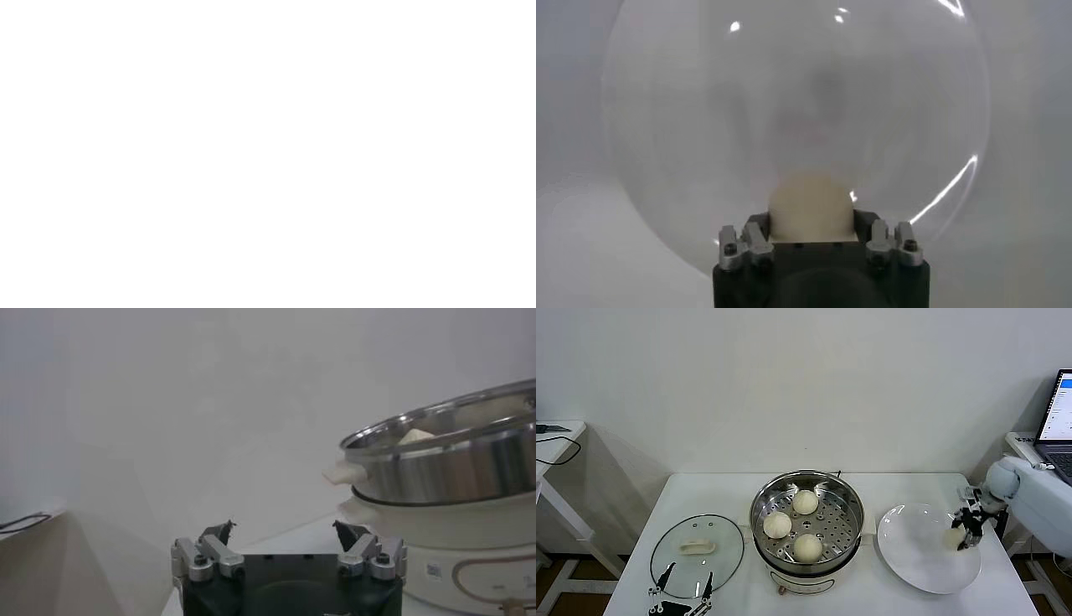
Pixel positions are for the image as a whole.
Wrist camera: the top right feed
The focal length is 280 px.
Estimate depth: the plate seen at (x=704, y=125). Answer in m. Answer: That's 0.238 m.
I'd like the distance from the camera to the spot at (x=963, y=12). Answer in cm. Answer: The spot at (x=963, y=12) sits about 23.8 cm away.
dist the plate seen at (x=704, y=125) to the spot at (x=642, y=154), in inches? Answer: Just about 2.2 in.
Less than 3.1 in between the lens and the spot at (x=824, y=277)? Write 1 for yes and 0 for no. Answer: 0
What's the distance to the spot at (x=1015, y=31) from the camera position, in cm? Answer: 25.7 cm or so.
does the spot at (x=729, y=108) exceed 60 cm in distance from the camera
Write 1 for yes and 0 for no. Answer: 0
